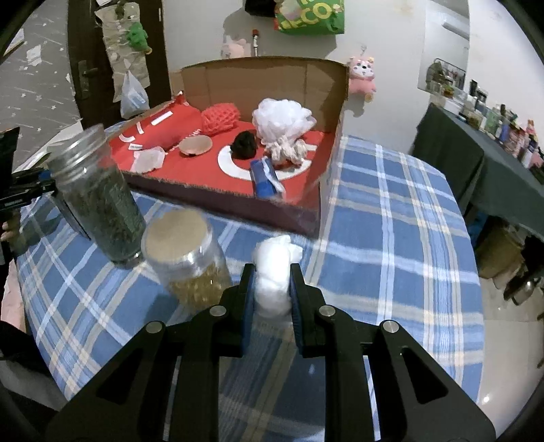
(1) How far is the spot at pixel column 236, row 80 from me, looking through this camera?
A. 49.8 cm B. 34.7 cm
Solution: B. 34.7 cm
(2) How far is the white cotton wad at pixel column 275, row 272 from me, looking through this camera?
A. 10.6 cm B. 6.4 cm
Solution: A. 10.6 cm
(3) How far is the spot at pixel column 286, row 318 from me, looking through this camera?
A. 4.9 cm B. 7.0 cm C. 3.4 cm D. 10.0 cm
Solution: D. 10.0 cm
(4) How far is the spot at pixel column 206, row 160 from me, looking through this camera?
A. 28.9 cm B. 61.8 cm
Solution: A. 28.9 cm
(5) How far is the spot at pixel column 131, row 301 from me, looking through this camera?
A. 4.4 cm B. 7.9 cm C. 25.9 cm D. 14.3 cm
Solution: D. 14.3 cm
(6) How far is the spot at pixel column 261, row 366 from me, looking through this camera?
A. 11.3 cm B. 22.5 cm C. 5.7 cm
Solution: A. 11.3 cm
